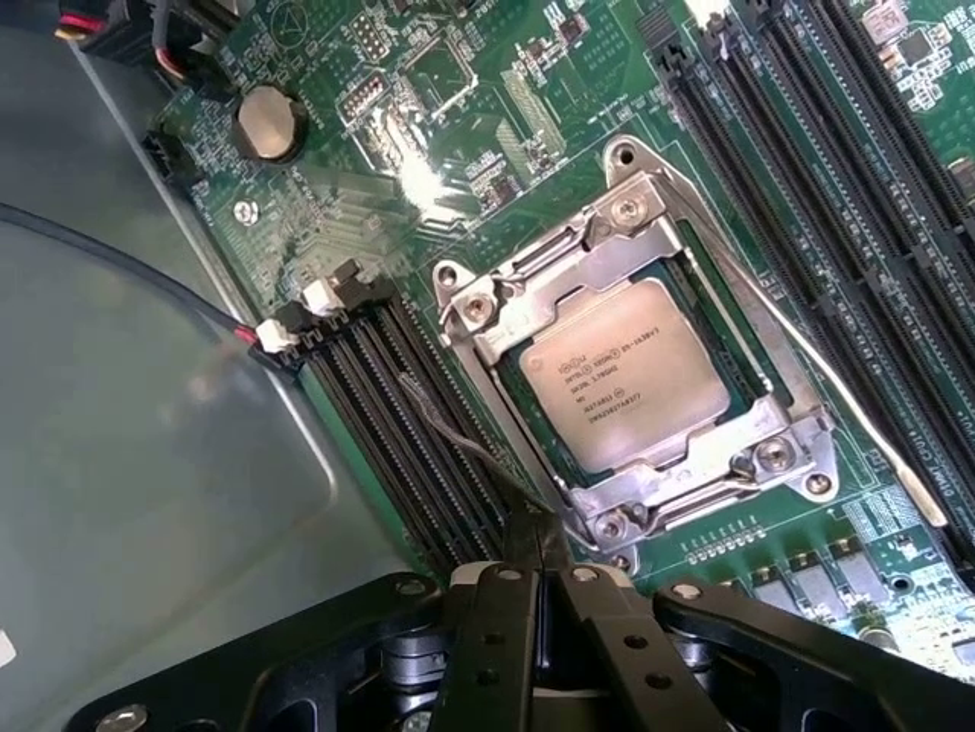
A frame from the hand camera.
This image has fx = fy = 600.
<question>Quick one: in the image, is the socket right of the board at column 380, row 182 or left of it?</question>
<answer>Right</answer>
<question>To bring the cpu to the board at column 380, row 182, should the robot move it toward the left or the right side of the image?</question>
<answer>Left</answer>
<question>is the cpu down or up from the socket in the photo? one word answer</question>
<answer>Down</answer>
<question>Compared to the board at column 380, row 182, is the cpu down or up on screen?</question>
<answer>Down</answer>
<question>Is the width of the cpu under 3in?</question>
<answer>Yep</answer>
